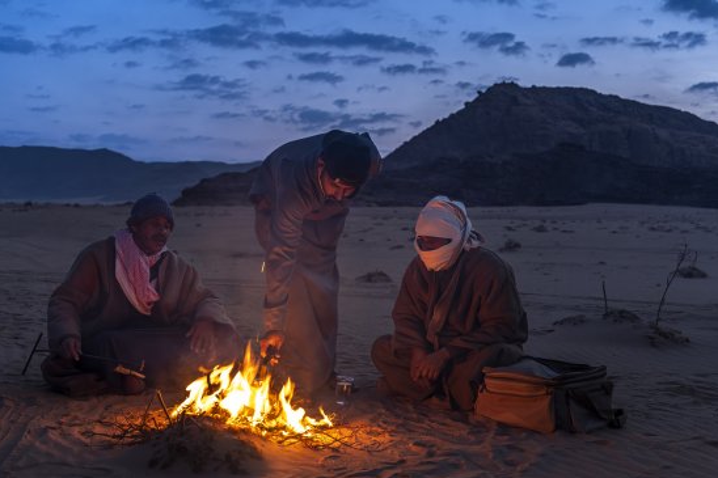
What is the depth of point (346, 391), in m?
6.38
